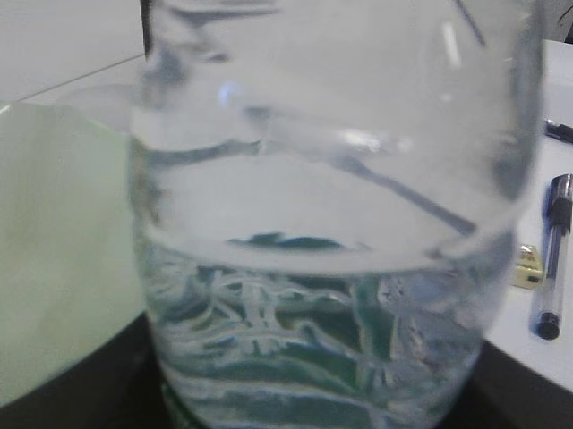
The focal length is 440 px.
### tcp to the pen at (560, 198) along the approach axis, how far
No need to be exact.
16 centimeters ahead.

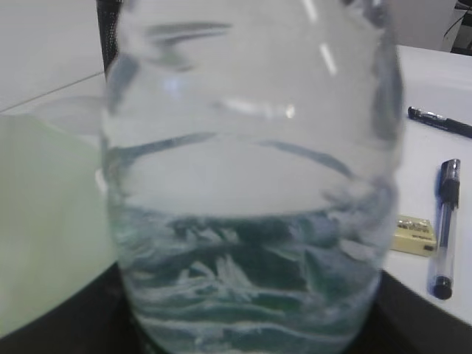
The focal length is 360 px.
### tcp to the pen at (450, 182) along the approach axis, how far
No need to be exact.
15 centimeters ahead.

